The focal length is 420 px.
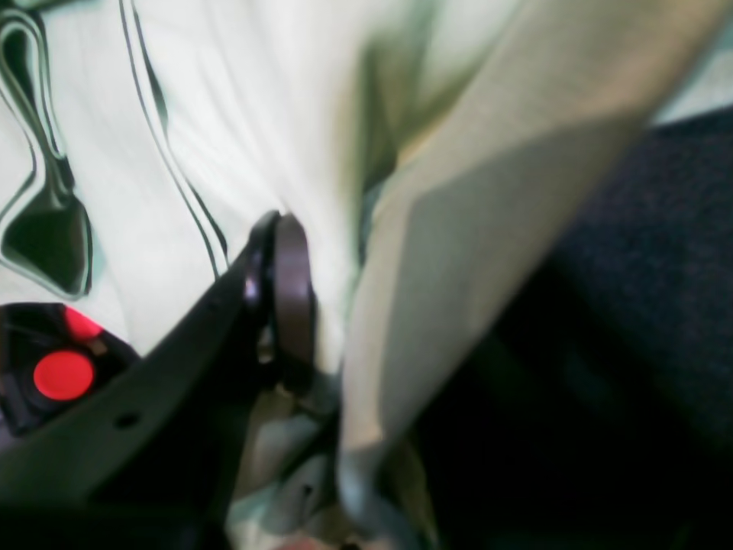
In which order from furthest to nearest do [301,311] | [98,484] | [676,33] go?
1. [301,311]
2. [676,33]
3. [98,484]

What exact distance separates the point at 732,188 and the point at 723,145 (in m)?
0.011

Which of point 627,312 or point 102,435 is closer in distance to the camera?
point 102,435

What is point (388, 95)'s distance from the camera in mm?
87

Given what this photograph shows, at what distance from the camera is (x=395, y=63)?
8.4cm

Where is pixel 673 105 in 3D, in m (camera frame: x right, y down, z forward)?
(0.049, -0.027, 0.070)

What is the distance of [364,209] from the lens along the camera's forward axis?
0.298 feet

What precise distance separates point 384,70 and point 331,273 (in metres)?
0.043

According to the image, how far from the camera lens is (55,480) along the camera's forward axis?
0.045m

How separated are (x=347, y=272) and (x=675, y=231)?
0.062m

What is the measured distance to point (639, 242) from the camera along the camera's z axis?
0.254 ft

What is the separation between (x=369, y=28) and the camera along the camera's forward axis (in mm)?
83

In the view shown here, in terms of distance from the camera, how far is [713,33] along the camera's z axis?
0.215 ft

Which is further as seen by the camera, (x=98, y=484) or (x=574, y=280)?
(x=574, y=280)

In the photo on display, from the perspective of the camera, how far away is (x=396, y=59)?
0.084 metres

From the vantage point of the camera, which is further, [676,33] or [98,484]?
[676,33]

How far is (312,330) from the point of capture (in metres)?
0.090

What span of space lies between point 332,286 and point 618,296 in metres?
0.054

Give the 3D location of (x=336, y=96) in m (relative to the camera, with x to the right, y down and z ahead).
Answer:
(-0.006, -0.037, 0.087)

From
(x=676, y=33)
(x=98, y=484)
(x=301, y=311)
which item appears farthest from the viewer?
(x=301, y=311)

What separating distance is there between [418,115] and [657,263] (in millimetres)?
53

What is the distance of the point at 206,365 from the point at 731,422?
0.328 feet

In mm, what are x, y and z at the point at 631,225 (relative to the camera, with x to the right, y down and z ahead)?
(46, -9, 77)
